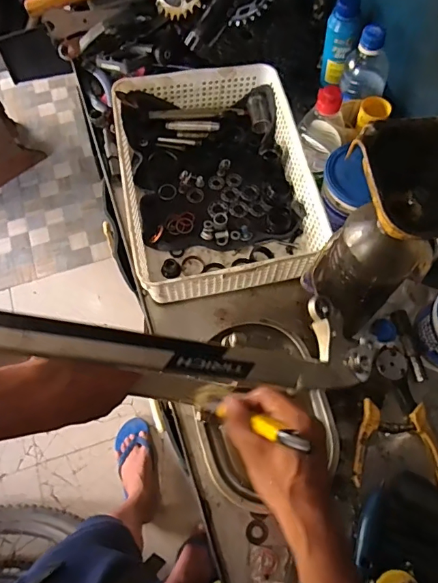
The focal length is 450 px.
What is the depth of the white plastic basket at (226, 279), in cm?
63.4
